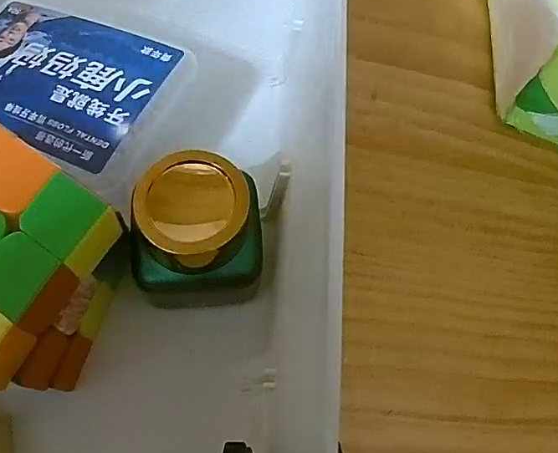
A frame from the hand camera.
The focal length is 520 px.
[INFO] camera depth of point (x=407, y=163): 21.1 cm.
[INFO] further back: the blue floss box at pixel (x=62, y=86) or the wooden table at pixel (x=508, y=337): The wooden table.
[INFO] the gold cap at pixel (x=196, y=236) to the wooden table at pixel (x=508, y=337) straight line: 13.1 cm.
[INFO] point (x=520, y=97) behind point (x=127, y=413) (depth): 4.6 cm.
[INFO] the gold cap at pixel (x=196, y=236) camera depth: 14.0 cm.
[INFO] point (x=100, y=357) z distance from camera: 16.5 cm.
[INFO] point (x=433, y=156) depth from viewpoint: 21.5 cm.
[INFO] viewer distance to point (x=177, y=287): 15.2 cm.
